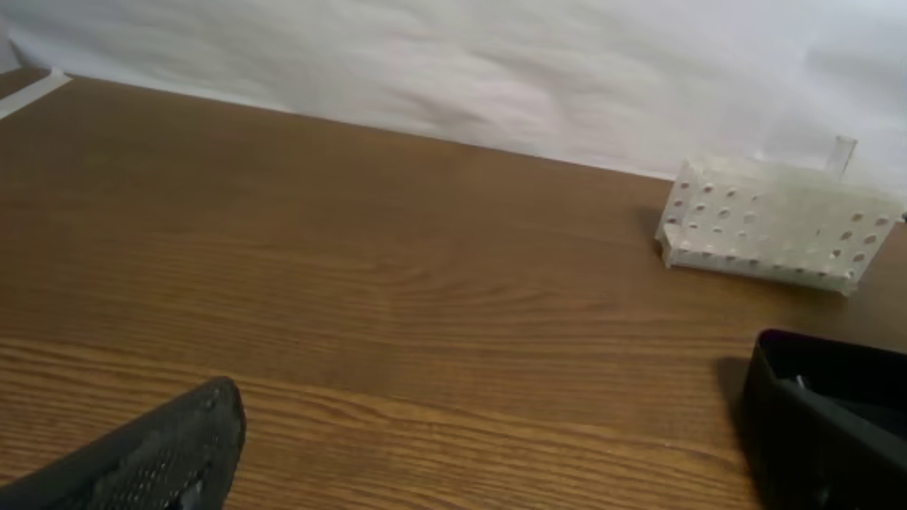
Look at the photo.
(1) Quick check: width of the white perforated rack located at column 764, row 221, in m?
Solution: It measures about 0.103 meters.
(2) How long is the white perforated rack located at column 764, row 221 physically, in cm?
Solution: Roughly 18.7 centimeters at its longest.
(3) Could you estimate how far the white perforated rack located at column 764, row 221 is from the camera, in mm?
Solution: Maybe 460 millimeters.
